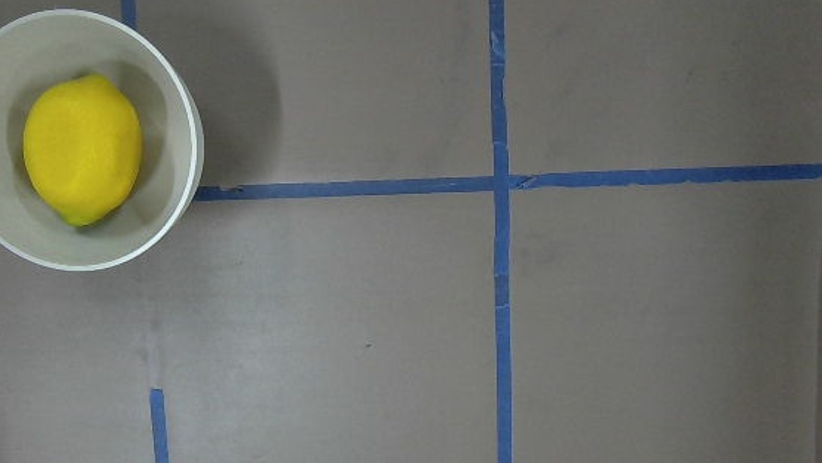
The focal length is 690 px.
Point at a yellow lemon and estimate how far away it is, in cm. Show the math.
Position in the image: (82, 126)
Opposite edges: (38, 191), (129, 100)
Span in the image = sqrt((129 - 38)^2 + (191 - 100)^2) = 129 px
Actual span: about 7.8 cm
Depth = focal length * actual span / span in the image = 690 * 7.8 / 129 = 41.7 cm
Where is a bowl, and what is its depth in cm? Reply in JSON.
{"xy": [42, 49], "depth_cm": 41.8}
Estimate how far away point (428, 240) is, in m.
0.467
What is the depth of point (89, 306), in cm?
48.6
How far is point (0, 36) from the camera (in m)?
0.392
